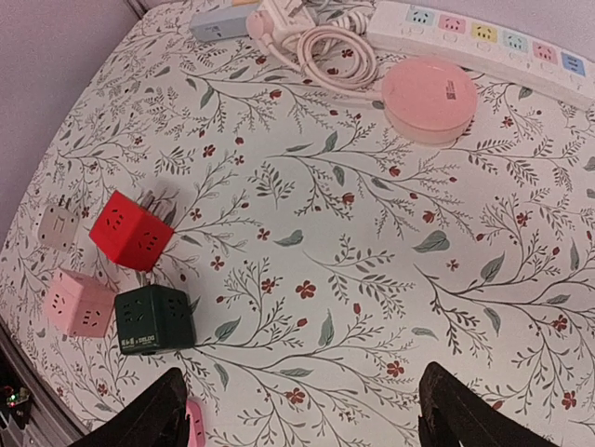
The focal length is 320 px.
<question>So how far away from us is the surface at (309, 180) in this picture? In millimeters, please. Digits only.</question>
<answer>314</answer>
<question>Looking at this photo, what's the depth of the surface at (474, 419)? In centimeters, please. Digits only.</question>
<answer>5.7</answer>
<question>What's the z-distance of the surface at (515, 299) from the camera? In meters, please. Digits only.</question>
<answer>0.231</answer>
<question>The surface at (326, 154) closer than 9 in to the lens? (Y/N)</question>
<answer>N</answer>
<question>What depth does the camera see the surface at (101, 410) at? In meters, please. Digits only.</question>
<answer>0.277</answer>
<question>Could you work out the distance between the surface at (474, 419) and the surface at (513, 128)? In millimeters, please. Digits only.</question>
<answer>331</answer>
